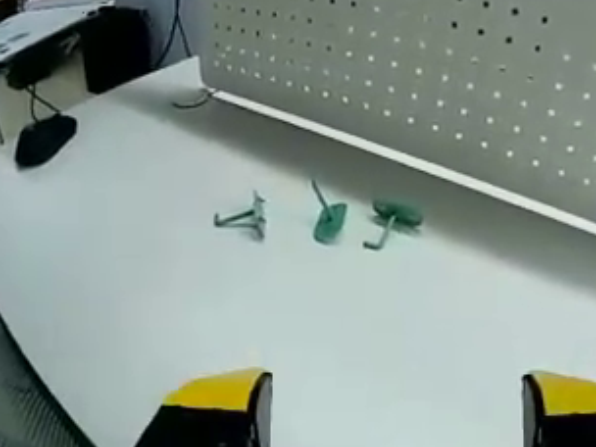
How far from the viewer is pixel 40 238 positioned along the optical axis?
334mm

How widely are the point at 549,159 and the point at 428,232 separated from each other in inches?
5.17

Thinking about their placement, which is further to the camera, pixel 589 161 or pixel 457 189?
pixel 457 189

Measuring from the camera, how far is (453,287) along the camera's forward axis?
0.287 m

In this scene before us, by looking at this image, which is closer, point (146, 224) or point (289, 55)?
point (146, 224)

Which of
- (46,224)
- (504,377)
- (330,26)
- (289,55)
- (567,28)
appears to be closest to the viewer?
(504,377)

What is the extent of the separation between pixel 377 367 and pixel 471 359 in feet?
0.201

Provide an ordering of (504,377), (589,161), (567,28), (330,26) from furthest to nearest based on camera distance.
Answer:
(330,26) > (589,161) > (567,28) > (504,377)

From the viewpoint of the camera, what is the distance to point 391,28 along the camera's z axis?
0.348 meters

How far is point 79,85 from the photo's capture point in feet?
8.887

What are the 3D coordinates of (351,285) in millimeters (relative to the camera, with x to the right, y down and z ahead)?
(38, 45, 295)

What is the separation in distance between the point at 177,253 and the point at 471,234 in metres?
0.245

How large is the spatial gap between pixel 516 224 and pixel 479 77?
139 millimetres

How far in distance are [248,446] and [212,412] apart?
1.3cm

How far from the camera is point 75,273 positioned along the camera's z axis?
11.93 inches

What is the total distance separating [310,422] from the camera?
21.7 cm

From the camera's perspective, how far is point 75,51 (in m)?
3.190

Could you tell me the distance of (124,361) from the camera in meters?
0.246

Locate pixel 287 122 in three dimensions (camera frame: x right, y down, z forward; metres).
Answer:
(-0.015, -0.120, 0.490)

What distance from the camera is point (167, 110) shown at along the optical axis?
52.5 cm

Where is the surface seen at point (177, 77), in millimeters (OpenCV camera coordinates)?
(-204, -227, 625)

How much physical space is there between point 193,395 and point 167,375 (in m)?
0.161
